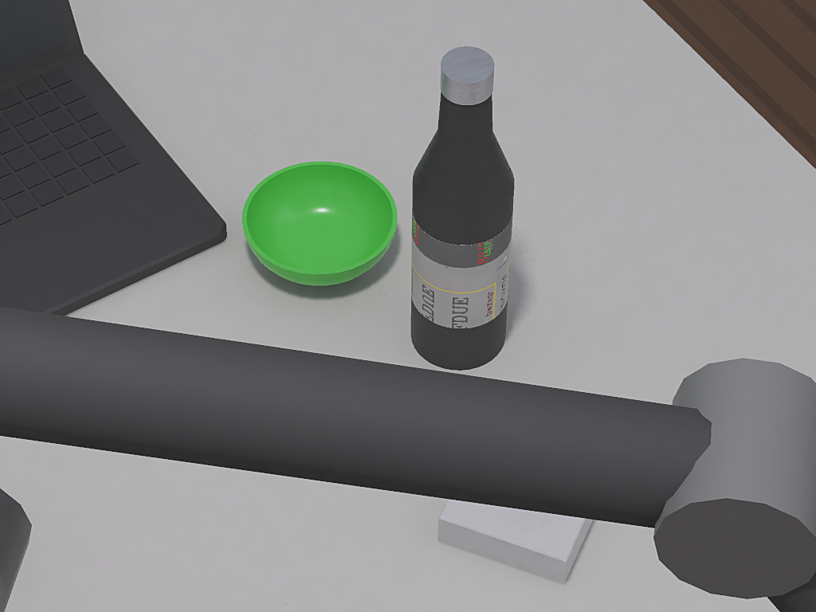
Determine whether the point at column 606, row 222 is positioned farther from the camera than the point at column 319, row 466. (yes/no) yes
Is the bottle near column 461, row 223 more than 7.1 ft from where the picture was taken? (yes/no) no
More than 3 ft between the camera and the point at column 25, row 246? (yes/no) yes
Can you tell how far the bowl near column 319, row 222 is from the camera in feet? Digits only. 5.1
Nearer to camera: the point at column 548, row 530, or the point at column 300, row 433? point at column 300, row 433
